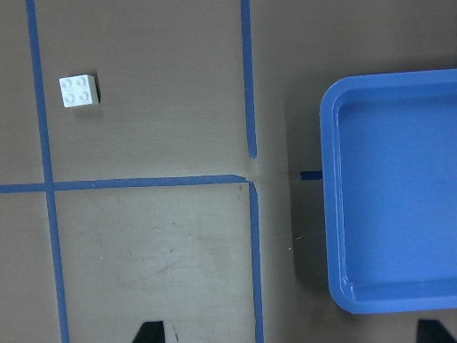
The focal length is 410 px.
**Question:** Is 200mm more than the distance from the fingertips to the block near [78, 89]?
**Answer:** No.

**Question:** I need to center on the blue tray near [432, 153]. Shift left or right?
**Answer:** right

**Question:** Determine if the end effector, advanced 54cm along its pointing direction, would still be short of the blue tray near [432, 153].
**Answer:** No.

